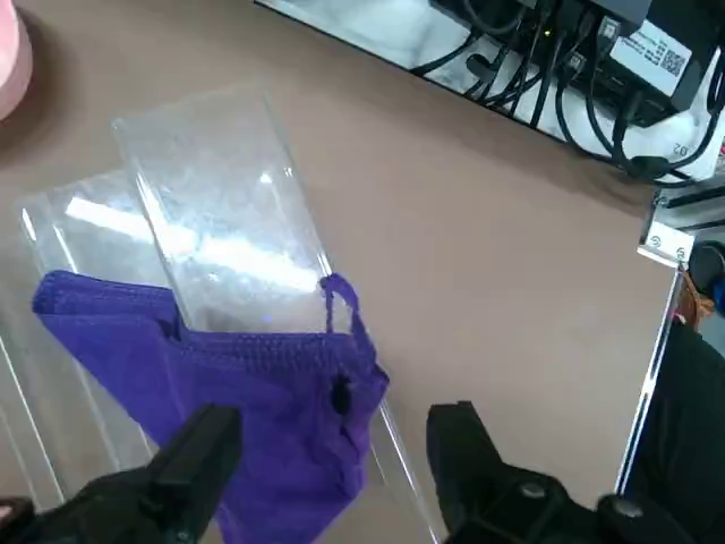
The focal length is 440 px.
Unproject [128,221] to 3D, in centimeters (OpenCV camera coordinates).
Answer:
(-19.2, -4.5, 35.2)

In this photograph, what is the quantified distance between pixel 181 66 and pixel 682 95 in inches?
17.86

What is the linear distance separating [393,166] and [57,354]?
314mm

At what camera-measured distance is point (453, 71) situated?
40.8 cm

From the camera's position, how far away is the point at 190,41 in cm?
36.8

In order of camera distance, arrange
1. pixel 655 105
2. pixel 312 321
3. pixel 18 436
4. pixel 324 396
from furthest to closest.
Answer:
1. pixel 655 105
2. pixel 18 436
3. pixel 312 321
4. pixel 324 396

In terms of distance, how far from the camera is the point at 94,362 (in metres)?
0.24

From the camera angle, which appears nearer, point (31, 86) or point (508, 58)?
point (31, 86)

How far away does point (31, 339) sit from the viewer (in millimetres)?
335

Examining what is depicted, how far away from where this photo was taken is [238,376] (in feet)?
0.69

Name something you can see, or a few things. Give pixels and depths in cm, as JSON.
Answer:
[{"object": "purple towel", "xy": [245, 390], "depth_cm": 20.9}]

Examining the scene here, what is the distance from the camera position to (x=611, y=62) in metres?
0.39

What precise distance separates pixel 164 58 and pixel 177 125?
7.70 inches

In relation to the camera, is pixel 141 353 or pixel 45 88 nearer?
pixel 141 353

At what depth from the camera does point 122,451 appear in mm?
340

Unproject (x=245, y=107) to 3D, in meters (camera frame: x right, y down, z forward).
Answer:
(-0.062, -0.087, 0.223)

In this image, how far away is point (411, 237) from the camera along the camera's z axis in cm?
39.2

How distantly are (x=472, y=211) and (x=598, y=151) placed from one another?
0.15 meters
